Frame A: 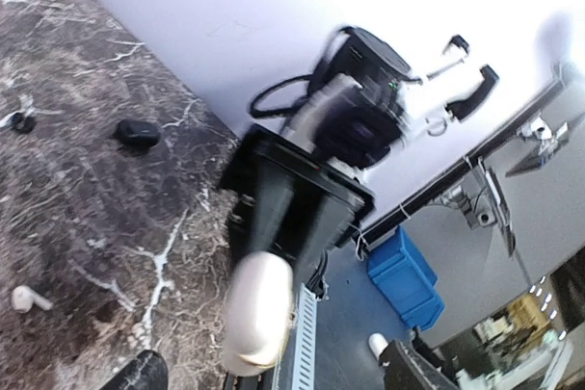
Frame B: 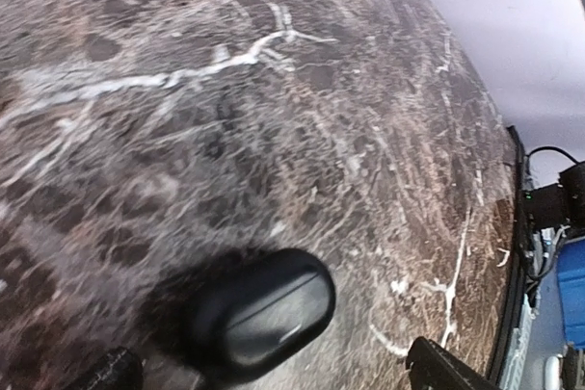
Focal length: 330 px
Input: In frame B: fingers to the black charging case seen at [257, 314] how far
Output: 19 mm
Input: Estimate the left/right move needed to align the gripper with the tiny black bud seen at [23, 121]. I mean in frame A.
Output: left: 249 mm
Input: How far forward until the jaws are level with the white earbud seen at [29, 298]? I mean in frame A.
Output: 72 mm
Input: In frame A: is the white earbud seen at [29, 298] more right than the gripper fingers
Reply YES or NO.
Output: NO
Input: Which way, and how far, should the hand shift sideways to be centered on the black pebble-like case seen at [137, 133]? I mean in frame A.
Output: left: 166 mm
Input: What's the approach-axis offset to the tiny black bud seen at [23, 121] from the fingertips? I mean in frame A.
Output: 205 mm
